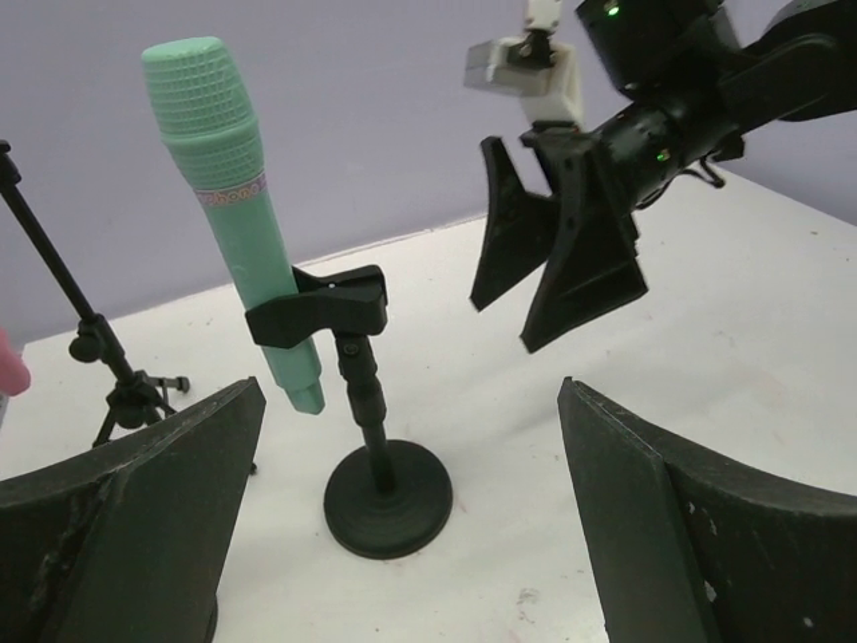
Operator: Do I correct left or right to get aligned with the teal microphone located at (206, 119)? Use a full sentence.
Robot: To grasp the teal microphone located at (206, 119), the jaws have to slide left.
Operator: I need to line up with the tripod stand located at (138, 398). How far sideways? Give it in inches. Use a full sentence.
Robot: Lining my fingers up with the tripod stand located at (138, 398) takes a sideways move of 9.7 inches left.
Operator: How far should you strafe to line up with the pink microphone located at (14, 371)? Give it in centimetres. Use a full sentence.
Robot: The off-center distance of the pink microphone located at (14, 371) from the gripper centerline is 23.0 centimetres left.
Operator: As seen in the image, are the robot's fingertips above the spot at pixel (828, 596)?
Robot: Yes.
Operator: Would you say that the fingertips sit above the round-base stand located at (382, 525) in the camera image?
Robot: Yes.
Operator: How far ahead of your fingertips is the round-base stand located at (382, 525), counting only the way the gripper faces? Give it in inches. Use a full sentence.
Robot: Depth-wise, along the approach, the round-base stand located at (382, 525) lies in front of the fingers by 2.6 inches.
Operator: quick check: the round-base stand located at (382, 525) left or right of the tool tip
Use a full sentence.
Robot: From the hand's current position, the round-base stand located at (382, 525) is to the left.
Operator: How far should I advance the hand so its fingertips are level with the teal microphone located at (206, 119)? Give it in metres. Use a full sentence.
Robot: Along where the gripper points, the separation between its tips and the teal microphone located at (206, 119) is 0.139 metres.
